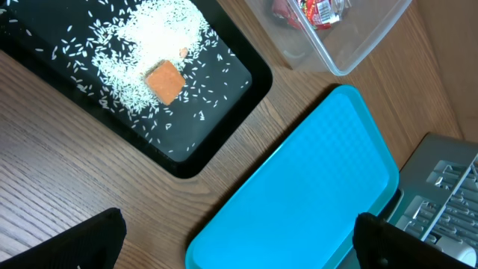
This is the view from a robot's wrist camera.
**Work out how far left or right the black tray at (196, 135) is from the claw. Use meters. A rough figure will do.**
Roughly 0.06 m left.

**lateral delta fingertips to the teal tray at (326, 179)
Use meters. A rough figure will do.**
For the teal tray at (326, 179): 0.16 m right.

**Estimate depth: the teal tray at (326, 179). Use meters. A rough figure will do.**
Estimated at 0.45 m.

**Is the black tray at (196, 135) still farther away than 0.3 m along the line the tool tip is pointing? Write 1 for yes and 0 for no.**
0

